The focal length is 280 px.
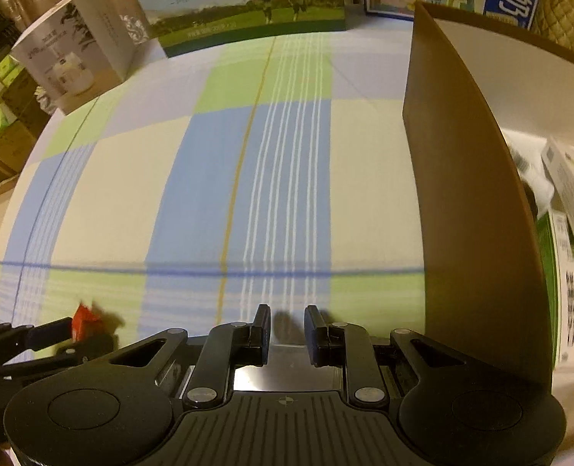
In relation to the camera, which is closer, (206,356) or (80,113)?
(206,356)

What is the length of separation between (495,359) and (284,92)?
284 mm

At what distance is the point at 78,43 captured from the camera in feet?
0.85

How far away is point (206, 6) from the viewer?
0.928 ft

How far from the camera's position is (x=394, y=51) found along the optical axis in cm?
28.5

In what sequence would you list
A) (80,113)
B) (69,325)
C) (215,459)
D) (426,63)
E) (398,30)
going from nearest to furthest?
(215,459) < (426,63) < (69,325) < (398,30) < (80,113)

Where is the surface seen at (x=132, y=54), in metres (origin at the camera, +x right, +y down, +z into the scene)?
(-0.274, -0.324, 0.384)

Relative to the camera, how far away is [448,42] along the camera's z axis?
0.340 ft

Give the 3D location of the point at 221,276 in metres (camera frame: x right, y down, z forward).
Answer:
(-0.047, 0.031, 0.198)

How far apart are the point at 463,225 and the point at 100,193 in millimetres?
315

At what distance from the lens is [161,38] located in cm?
32.1

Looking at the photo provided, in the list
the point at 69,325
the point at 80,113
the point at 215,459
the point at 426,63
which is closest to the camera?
the point at 215,459

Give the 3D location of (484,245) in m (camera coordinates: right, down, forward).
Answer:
(0.075, 0.004, 0.090)

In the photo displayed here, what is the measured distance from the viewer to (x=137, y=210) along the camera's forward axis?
0.776ft

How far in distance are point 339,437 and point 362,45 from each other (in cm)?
38.4

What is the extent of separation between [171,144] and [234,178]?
0.09 m

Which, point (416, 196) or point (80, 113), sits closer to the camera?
point (416, 196)

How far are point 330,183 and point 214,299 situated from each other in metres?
0.12

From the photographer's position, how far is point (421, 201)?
0.19 meters

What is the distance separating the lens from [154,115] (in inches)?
11.59

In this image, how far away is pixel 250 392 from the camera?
0.06 m

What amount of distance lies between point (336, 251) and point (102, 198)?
23.8cm
